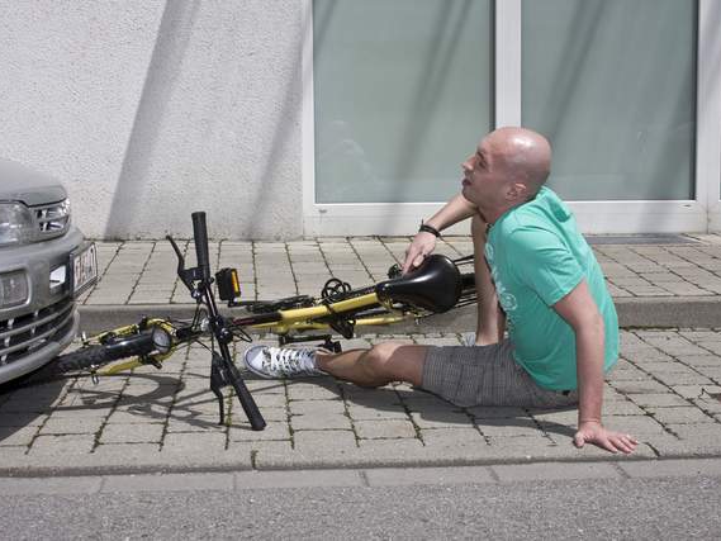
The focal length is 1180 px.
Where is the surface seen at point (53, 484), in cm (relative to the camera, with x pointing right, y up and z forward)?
(-116, -81, 445)

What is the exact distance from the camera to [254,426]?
493cm

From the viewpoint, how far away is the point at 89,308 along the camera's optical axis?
22.2 feet

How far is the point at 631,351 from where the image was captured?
20.9ft

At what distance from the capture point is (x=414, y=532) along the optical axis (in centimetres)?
399

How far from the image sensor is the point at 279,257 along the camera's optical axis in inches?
337

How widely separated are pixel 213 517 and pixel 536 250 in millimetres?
1569

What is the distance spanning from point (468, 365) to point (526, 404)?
0.99ft

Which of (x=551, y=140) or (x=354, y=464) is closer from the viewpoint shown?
(x=354, y=464)

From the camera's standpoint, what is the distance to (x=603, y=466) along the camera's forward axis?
464 cm

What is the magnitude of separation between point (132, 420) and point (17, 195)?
110 centimetres

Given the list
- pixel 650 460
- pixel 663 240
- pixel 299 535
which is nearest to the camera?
pixel 299 535

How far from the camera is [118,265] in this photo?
8178mm

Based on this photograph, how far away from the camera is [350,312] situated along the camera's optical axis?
533 cm

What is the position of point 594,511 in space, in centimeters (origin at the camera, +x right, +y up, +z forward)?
(83, -85, 418)

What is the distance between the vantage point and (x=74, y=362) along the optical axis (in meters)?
5.19

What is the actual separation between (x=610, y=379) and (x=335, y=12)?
4.65m

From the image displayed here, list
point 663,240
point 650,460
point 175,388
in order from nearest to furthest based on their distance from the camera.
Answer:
point 650,460, point 175,388, point 663,240

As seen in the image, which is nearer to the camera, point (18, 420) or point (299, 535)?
point (299, 535)

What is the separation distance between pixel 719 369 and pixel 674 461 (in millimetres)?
1423

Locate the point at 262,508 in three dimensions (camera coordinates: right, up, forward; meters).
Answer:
(-0.35, -0.85, 4.21)

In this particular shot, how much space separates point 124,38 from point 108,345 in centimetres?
443

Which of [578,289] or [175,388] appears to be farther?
[175,388]
